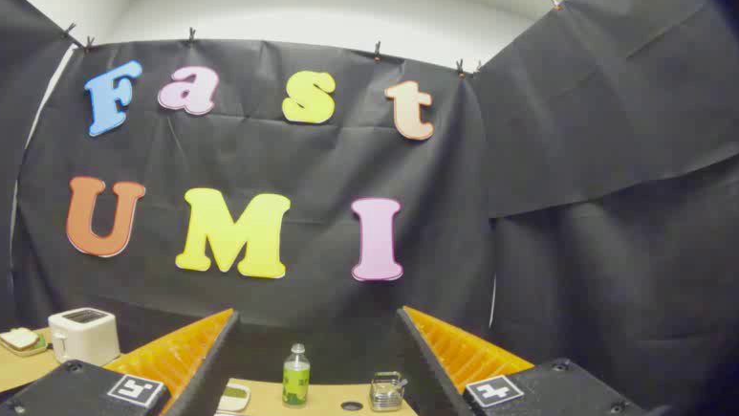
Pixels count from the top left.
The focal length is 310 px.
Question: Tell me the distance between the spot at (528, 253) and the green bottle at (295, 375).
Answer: 770 mm

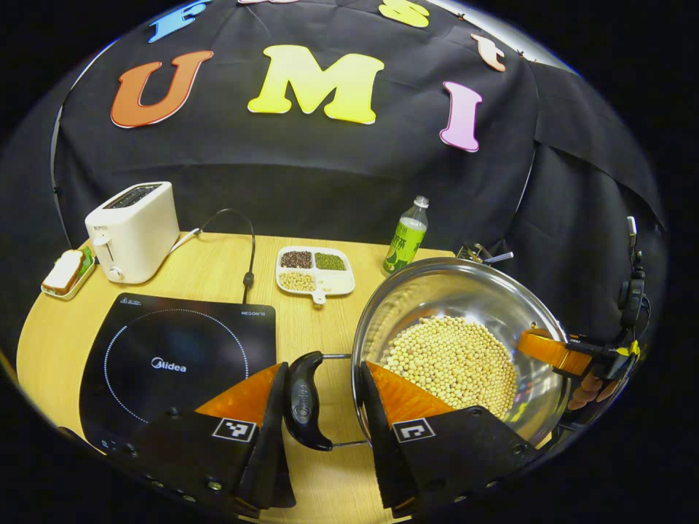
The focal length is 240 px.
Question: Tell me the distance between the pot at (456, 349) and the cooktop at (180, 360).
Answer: 311 mm

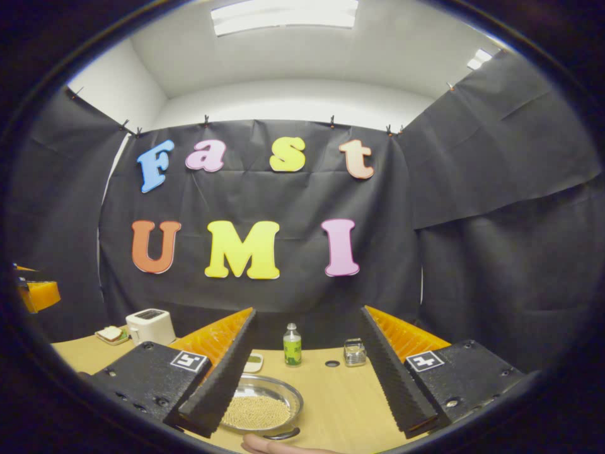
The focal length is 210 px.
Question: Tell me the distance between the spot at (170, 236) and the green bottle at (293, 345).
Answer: 791 mm

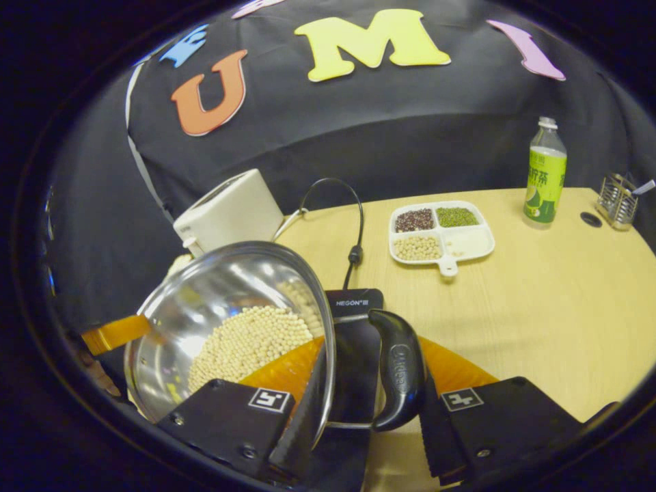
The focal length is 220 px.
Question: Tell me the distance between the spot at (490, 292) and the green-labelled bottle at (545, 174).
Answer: 222 mm

